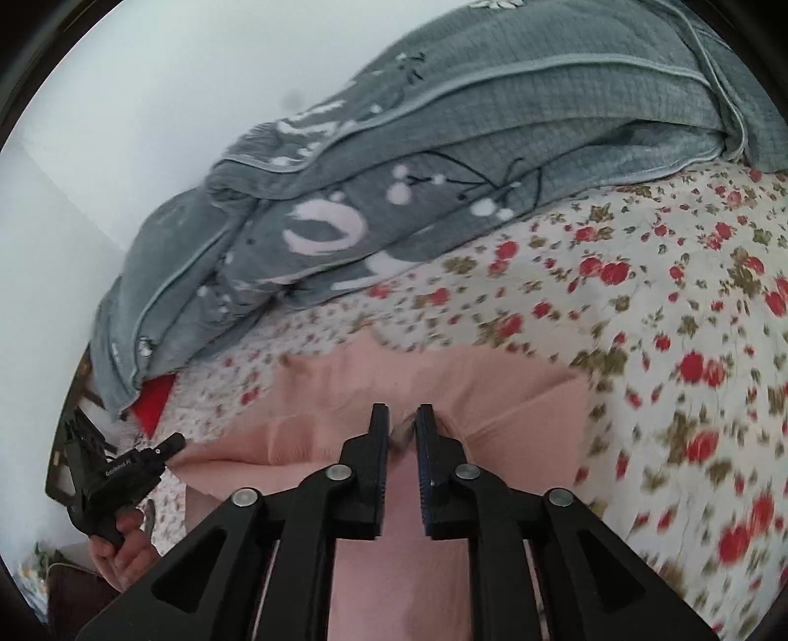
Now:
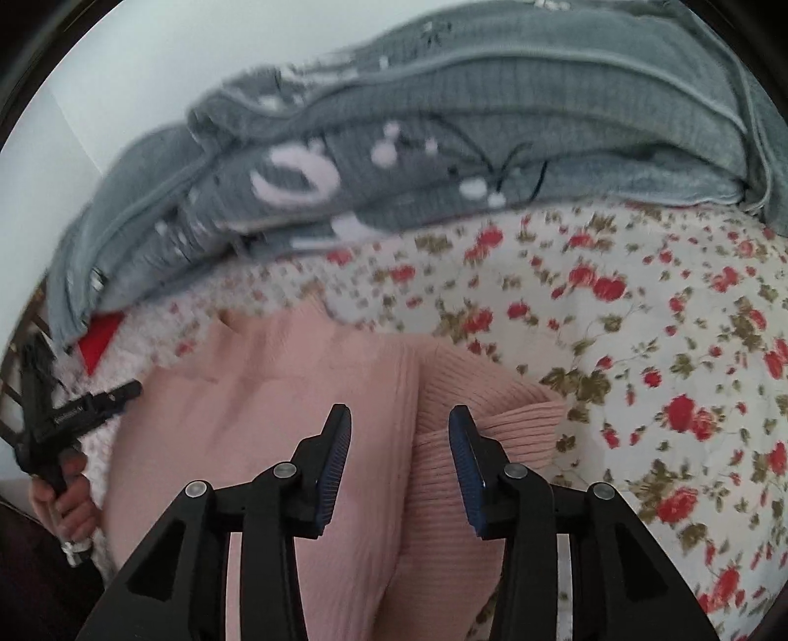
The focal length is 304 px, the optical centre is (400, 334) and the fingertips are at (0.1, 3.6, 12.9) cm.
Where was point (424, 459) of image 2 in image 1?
[477, 448]
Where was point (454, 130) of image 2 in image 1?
[454, 160]
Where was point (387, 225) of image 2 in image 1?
[417, 255]
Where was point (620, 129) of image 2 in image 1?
[596, 120]
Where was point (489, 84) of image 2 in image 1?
[473, 111]
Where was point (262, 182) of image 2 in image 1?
[293, 236]
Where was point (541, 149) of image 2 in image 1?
[533, 158]
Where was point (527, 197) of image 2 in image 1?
[531, 206]
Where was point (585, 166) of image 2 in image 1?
[575, 164]
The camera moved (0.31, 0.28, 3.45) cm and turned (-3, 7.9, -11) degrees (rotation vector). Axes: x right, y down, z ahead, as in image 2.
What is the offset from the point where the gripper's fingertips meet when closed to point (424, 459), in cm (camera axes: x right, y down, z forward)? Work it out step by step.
In image 1: (477, 448)
Lens distortion: too large to triangulate
Estimated depth ≈ 13.2 cm
Right of the camera ≈ 1.1 cm
Down from the camera ≈ 5.8 cm
Offset = (right, down, depth) - fingertips = (1.1, 5.8, 13.2) - (0.1, 3.6, 12.9) = (1.0, 2.2, 0.3) cm
Is that point where the fingertips would close? no
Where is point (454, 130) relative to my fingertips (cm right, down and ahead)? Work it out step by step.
In image 1: (454, 160)
Lens distortion: too large to triangulate
Estimated depth ≈ 19.2 cm
Right of the camera ≈ 4.2 cm
Down from the camera ≈ -15.6 cm
Offset = (right, down, depth) - fingertips = (4.2, -15.6, 19.2) - (0.1, 3.6, 12.9) = (4.1, -19.2, 6.3) cm
Is that point where the fingertips would close? no
